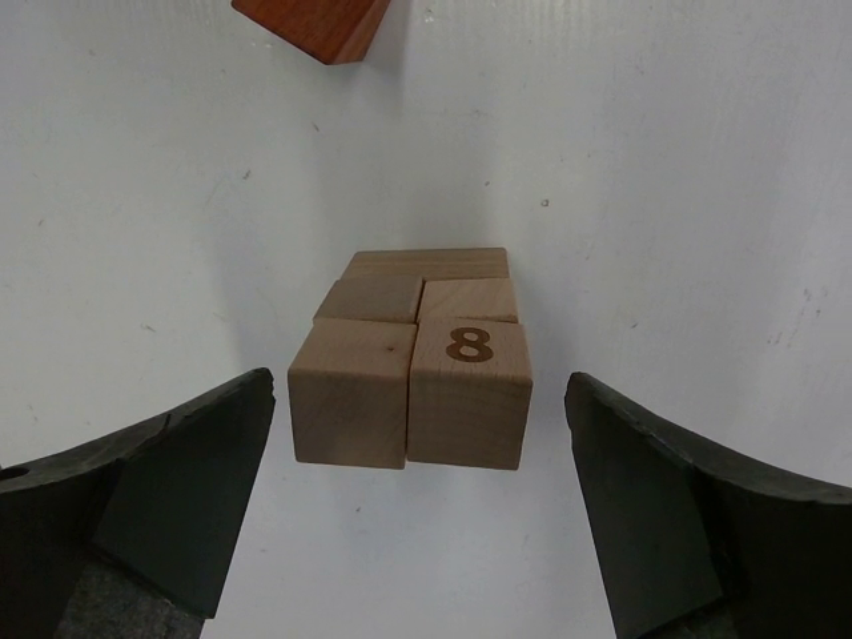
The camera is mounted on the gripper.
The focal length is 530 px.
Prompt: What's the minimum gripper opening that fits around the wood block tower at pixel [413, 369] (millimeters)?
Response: ~60 millimeters.

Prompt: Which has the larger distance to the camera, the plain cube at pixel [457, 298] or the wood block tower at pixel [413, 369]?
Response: The plain cube.

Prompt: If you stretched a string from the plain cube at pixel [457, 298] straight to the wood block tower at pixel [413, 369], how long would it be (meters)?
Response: ~0.043 meters.

